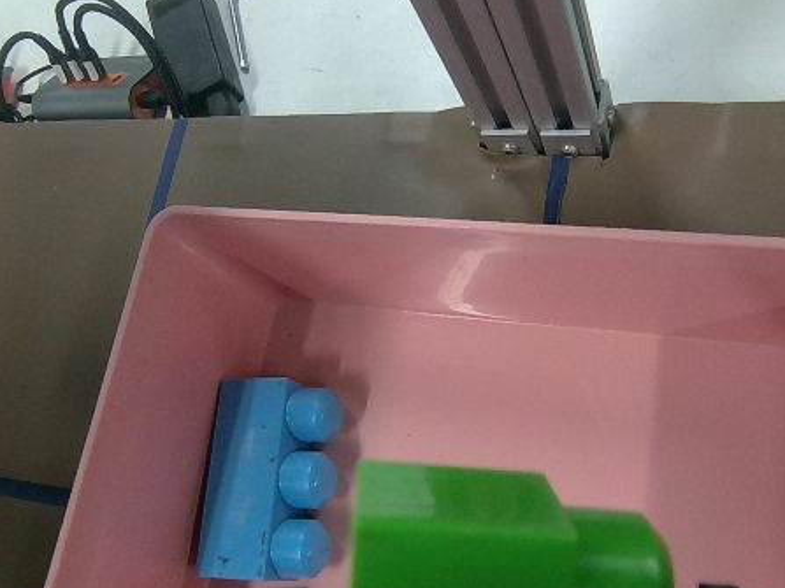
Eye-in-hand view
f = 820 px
From the image, the width of the light-blue block at pixel (269,471) is estimated at 6 centimetres.
Physically, the light-blue block at pixel (269,471) is about 9 centimetres in length.
From the look of it, the light-blue block at pixel (269,471) is 39 centimetres from the camera.
